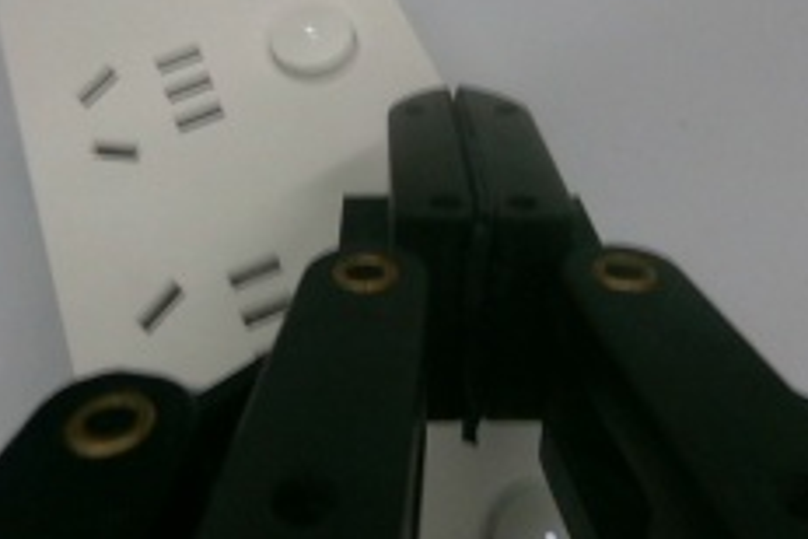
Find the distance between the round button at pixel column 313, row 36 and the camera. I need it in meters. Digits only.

0.13

